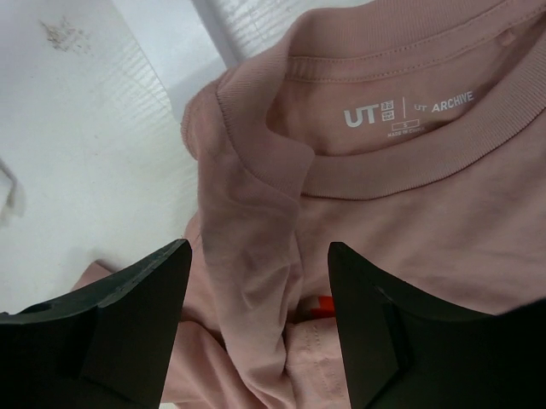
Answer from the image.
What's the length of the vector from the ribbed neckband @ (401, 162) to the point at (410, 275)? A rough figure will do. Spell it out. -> six centimetres
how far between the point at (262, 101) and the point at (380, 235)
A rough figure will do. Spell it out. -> nine centimetres
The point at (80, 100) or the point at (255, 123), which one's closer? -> the point at (255, 123)
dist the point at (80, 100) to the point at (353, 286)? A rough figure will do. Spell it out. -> fifteen centimetres
